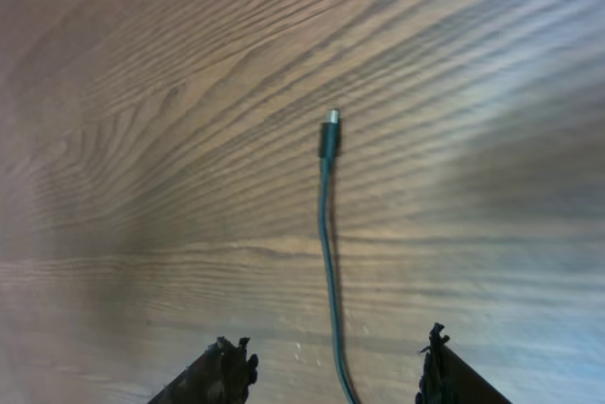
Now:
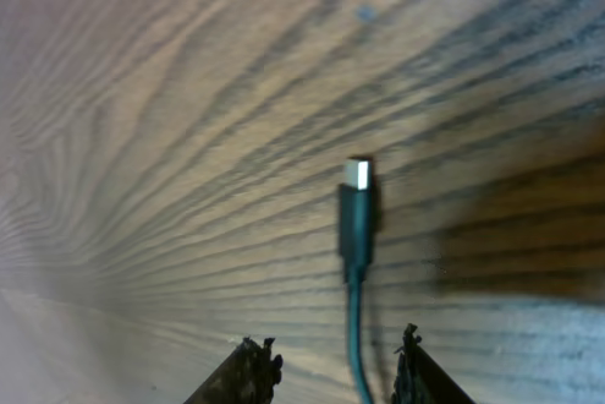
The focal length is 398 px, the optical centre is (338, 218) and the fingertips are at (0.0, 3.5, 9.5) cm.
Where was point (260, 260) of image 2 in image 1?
[270, 177]
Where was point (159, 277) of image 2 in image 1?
[187, 207]
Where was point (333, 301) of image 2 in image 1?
[312, 195]
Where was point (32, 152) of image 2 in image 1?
[94, 122]
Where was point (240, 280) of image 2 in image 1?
[252, 195]
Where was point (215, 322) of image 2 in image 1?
[226, 234]
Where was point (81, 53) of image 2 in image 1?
[172, 54]
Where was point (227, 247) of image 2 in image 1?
[249, 173]
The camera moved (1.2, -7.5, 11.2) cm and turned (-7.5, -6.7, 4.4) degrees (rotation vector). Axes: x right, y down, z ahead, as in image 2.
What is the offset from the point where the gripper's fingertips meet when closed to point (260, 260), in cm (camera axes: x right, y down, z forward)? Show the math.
Match in image 1: (270, 177)
Lens distortion: small
Without the rotation = (270, 177) rotated by (7.5, 6.7, -4.4) degrees = (311, 128)
Shift in y = 128 - 260 = -132 px
Pixels from centre = 128 - 218 = -90 px
Depth = (focal length · move down - pixels from centre · move ahead) / shift = (398 · (-7.5) - (-90) · 11.2) / (-132) = (-2985 - (-1008)) / (-132) = -1977 / (-132) = 15.0 cm
Right of the camera = (x - centre x) · depth / focal length = (260 - 338) · 15.0 / 398 = -2.9 cm
Down from the camera = (y - centre y) · depth / focal length = (260 - 218) · 15.0 / 398 = 1.6 cm
Offset = (right, down, depth) - fingertips = (-2.9, 1.6, 15.0) - (0.0, 3.5, 9.5) = (-2.9, -1.9, 5.5) cm
If I closed now, would that point be between the fingertips? no
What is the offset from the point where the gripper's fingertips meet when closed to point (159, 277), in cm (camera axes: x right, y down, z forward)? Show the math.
Match in image 1: (187, 207)
Lens distortion: small
Without the rotation = (187, 207) rotated by (7.5, 6.7, -4.4) degrees = (235, 165)
Shift in y = 165 - 277 = -112 px
Pixels from centre = 165 - 218 = -53 px
Depth = (focal length · move down - pixels from centre · move ahead) / shift = (398 · (-7.5) - (-53) · 11.2) / (-112) = (-2985 - (-593.6)) / (-112) = -2391.4 / (-112) = 21.4 cm
Right of the camera = (x - centre x) · depth / focal length = (159 - 338) · 21.4 / 398 = -9.6 cm
Down from the camera = (y - centre y) · depth / focal length = (277 - 218) · 21.4 / 398 = 3.2 cm
Offset = (right, down, depth) - fingertips = (-9.6, 3.2, 21.4) - (0.0, 3.5, 9.5) = (-9.6, -0.3, 11.9) cm
If I closed now, would that point be between the fingertips? no
